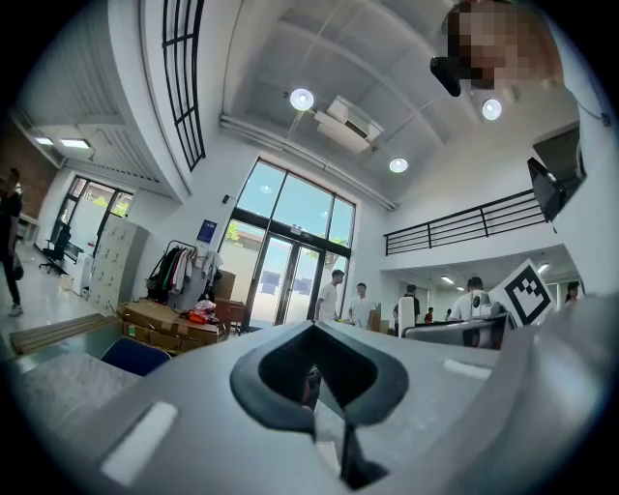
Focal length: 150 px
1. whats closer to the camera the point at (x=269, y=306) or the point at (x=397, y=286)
the point at (x=269, y=306)
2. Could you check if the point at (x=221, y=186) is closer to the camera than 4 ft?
no
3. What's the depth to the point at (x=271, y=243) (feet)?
11 ft
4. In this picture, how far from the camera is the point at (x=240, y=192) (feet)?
10 ft
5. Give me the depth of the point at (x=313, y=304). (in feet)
12 ft
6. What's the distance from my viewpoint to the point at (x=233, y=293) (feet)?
9 ft
